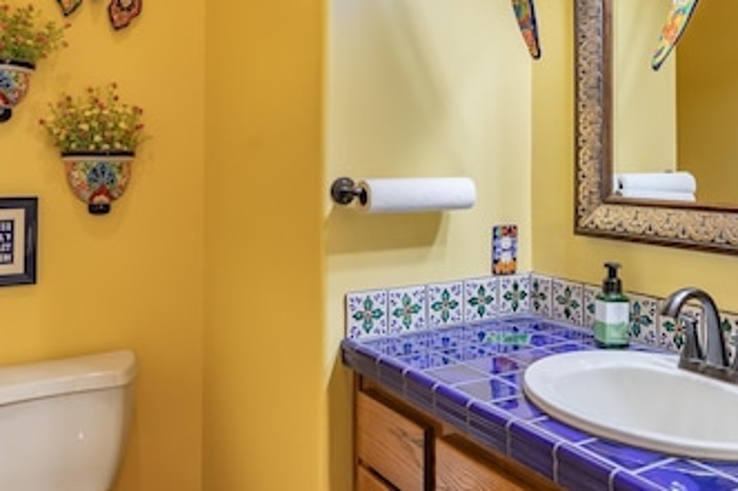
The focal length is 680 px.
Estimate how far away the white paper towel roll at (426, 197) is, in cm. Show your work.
Endpoints: (363, 196), (477, 193)
Physical span ≈ 24.7 cm
Span in pixels = sqrt((477 - 363)^2 + (196 - 193)^2) = 114 px
Depth = focal length * physical span / span in pixels = 680 * 24.7 / 114 = 147.3 cm
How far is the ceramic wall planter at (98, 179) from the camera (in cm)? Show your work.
Endpoints: (61, 157), (135, 157)
Physical span ≈ 22.5 cm
Span in pixels = 135 - 61 = 74 px
Depth = focal length * physical span / span in pixels = 680 * 22.5 / 74 = 206.8 cm
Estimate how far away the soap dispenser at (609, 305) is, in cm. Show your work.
Endpoints: (611, 262), (611, 348)
Physical span ≈ 18.4 cm
Span in pixels = 348 - 262 = 86 px
Depth = focal length * physical span / span in pixels = 680 * 18.4 / 86 = 145.5 cm
